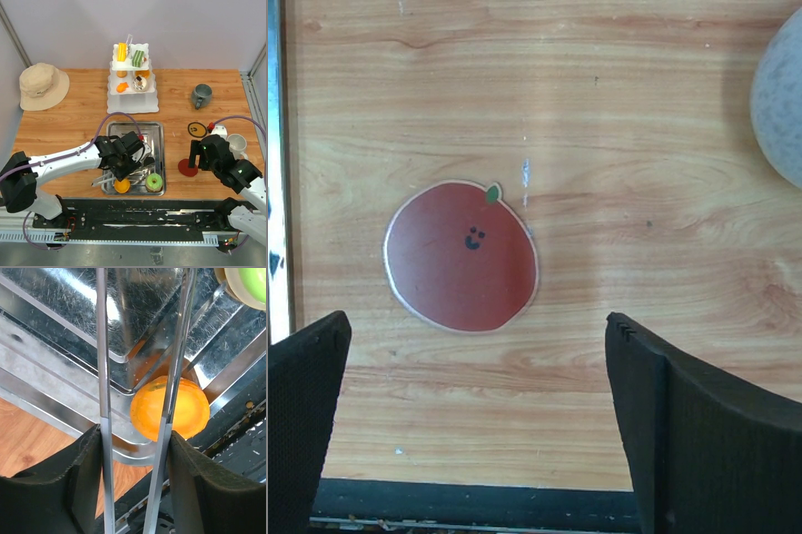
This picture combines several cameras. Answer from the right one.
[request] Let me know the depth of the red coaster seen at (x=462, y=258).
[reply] Around 26.4 cm.
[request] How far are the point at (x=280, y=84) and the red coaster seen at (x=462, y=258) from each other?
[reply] Around 14.0 cm.
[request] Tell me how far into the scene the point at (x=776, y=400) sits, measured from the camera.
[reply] Around 8.6 cm.
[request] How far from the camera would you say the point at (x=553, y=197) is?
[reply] Around 26.2 cm.
